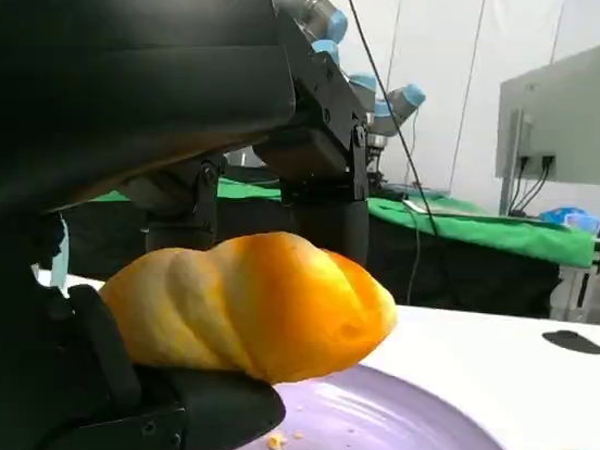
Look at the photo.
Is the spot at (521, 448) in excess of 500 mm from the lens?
No.
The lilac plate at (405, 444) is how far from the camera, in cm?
About 21.9 cm.
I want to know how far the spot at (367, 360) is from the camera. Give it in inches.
About 13.5 in.
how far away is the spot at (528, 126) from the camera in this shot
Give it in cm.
About 135.1 cm.
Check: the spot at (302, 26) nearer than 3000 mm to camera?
Yes.
